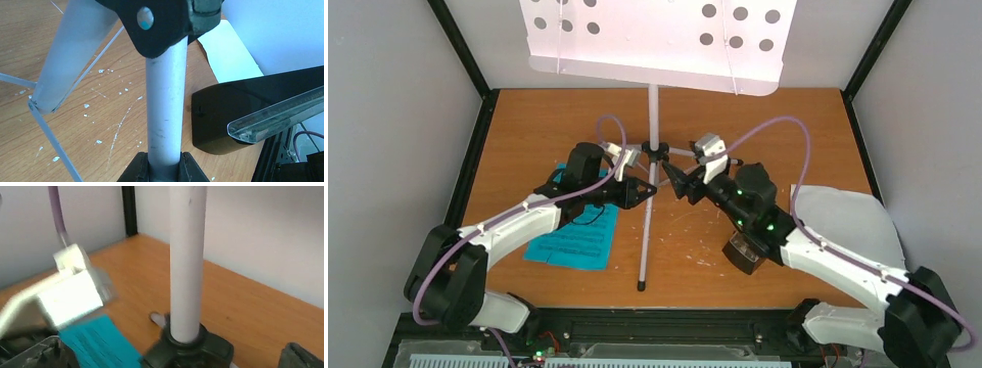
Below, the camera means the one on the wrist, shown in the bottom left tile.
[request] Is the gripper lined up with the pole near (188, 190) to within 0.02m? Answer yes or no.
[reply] No
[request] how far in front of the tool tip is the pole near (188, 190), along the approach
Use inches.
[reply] Projected onto the approach axis, the distance from the fingertips to the pole near (188, 190) comes to 2.6in.
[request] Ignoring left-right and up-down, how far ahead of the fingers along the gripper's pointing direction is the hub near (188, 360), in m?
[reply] Measured along the approach axis, the fingertips are short of the hub near (188, 360) by 0.058m.
